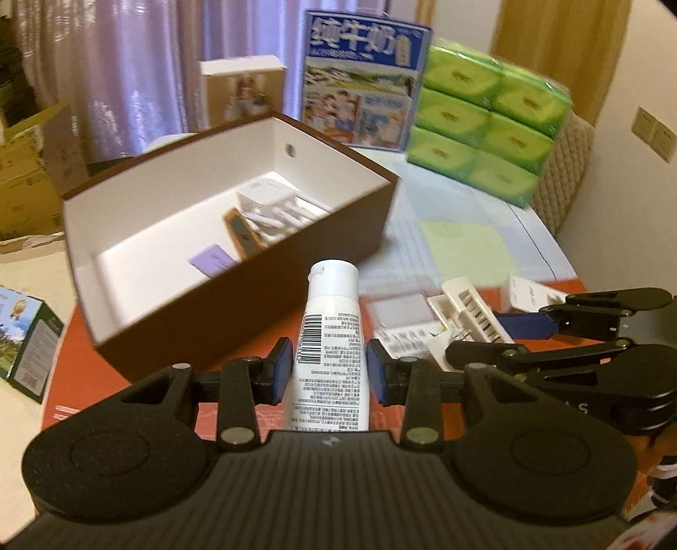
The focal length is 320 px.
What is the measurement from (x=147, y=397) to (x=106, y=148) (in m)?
1.832

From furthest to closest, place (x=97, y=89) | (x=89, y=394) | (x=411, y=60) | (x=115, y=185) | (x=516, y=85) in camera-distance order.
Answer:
1. (x=97, y=89)
2. (x=411, y=60)
3. (x=516, y=85)
4. (x=115, y=185)
5. (x=89, y=394)

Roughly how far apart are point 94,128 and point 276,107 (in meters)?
1.438

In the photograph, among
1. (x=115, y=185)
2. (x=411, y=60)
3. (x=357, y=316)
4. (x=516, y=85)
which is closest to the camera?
(x=357, y=316)

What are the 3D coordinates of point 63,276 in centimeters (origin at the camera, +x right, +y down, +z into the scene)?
(-74.4, 2.6, 64.2)

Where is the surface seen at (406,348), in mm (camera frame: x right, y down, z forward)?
(77, 81, 303)

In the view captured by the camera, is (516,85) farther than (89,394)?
Yes

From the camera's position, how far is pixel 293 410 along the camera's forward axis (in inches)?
4.98

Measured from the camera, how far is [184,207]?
1.426 feet

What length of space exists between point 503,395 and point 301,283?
0.262 metres

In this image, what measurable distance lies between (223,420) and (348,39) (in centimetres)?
57.7

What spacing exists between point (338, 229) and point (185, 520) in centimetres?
28.8

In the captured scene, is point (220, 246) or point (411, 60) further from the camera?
point (411, 60)

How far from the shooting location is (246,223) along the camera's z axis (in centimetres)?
40.5

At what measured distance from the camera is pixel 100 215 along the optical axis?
1.092ft

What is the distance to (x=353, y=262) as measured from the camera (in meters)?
0.390

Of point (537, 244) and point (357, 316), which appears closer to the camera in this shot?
point (357, 316)

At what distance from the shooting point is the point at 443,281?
400 mm

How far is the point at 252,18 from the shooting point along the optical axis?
101.5 centimetres

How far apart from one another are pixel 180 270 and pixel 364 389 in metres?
0.314

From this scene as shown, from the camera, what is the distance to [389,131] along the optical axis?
586 mm

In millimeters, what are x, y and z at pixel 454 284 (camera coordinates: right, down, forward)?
(88, 12, 211)

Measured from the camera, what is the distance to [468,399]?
0.079m
